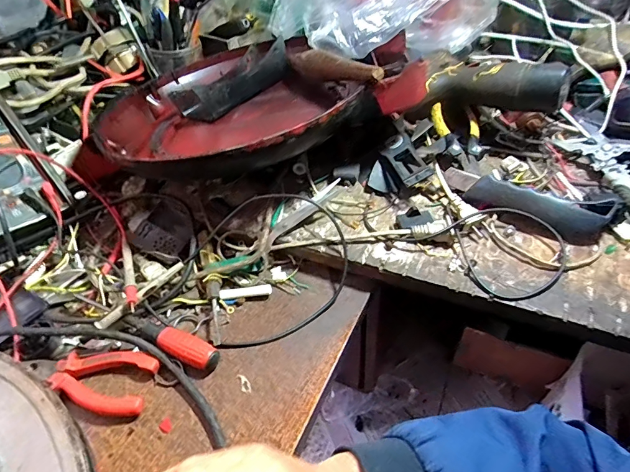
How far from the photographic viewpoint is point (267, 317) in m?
0.40

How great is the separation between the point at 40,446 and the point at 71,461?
0.03 meters

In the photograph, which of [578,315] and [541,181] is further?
[541,181]

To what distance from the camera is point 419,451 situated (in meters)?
0.28

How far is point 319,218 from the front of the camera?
17.31 inches

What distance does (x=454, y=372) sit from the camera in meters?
1.14

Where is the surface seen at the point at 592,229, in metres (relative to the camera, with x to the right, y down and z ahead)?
(0.268, -0.006, 0.393)

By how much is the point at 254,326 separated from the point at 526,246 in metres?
0.28

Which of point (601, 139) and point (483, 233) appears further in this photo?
point (601, 139)

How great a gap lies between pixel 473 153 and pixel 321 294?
0.773ft

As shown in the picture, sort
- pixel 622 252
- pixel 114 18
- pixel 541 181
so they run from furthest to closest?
1. pixel 114 18
2. pixel 541 181
3. pixel 622 252

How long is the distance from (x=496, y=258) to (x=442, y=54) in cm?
30.1

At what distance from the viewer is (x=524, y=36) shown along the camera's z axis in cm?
61.0

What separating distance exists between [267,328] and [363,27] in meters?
0.35

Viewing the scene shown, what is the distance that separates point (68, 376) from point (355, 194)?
1.087ft

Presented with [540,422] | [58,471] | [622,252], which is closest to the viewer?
[58,471]

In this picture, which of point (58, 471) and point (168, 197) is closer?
point (58, 471)

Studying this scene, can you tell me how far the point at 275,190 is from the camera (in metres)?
0.48

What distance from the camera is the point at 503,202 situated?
0.41m

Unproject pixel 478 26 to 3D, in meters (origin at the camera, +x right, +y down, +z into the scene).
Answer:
(0.223, -0.287, 0.556)

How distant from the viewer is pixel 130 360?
1.181 feet

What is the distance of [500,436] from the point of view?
31.2 centimetres

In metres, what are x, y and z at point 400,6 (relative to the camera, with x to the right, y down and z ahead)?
(0.098, -0.265, 0.469)
